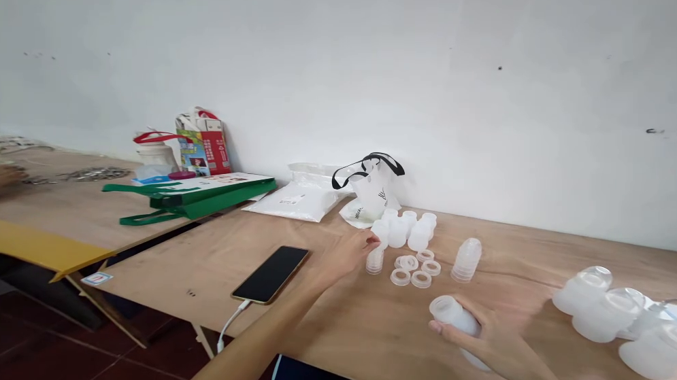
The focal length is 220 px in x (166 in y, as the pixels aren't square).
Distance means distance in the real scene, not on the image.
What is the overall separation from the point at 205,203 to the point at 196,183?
0.12 m

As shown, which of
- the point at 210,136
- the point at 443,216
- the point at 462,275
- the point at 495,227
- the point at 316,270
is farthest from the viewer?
the point at 210,136

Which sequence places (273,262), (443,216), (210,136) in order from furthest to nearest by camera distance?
1. (210,136)
2. (443,216)
3. (273,262)

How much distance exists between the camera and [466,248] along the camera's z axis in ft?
1.34

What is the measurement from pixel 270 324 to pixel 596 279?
0.54 meters

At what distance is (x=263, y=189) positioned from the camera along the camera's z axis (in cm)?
94.7

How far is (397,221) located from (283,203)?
0.40 meters

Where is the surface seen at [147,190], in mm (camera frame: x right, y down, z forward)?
(-528, 0, 727)

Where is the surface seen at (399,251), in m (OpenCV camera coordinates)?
(0.160, 0.211, 0.547)

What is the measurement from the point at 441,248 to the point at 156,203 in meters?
0.90

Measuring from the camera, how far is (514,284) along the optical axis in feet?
1.40

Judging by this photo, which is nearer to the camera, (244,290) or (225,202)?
(244,290)

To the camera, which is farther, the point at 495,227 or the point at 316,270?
the point at 495,227

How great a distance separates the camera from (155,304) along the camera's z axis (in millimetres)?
477

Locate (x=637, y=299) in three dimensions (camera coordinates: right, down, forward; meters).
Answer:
(0.453, 0.222, 0.257)

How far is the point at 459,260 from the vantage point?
0.43 m

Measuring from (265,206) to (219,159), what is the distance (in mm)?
382

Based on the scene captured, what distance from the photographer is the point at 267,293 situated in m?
0.45

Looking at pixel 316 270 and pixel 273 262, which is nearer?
pixel 316 270

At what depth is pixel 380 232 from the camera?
545 mm

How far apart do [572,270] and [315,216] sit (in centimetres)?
69.6

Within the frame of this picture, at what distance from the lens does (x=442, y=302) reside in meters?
0.29

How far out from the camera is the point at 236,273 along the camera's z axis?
52.4 centimetres
